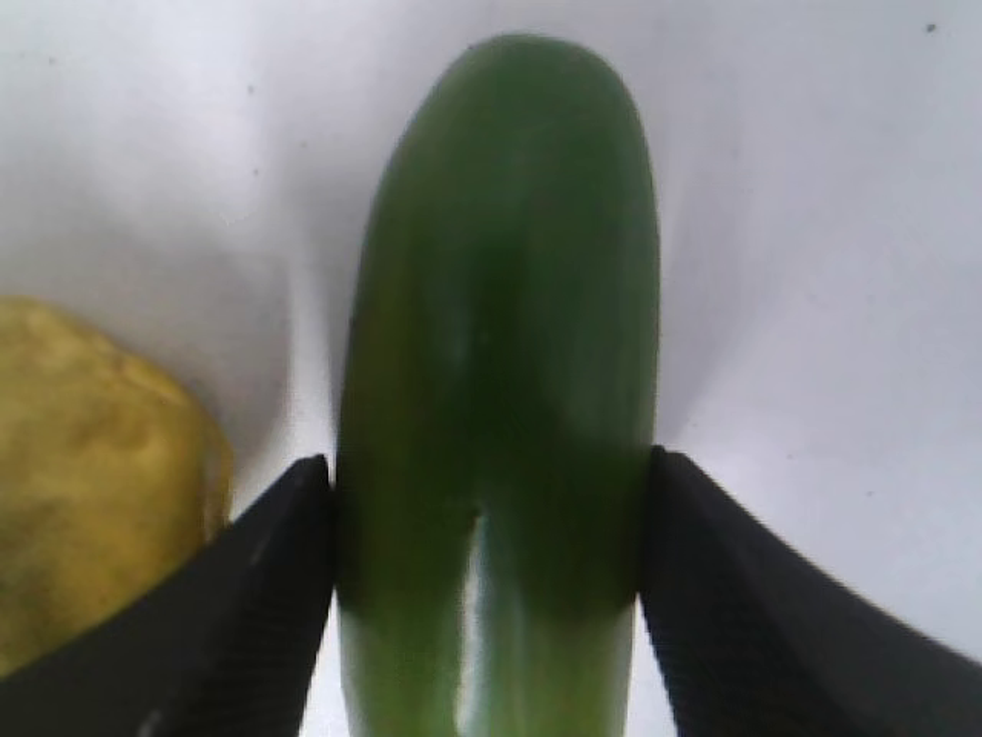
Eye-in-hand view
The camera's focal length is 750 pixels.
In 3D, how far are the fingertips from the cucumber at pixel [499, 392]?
I'd put it at 3 cm.
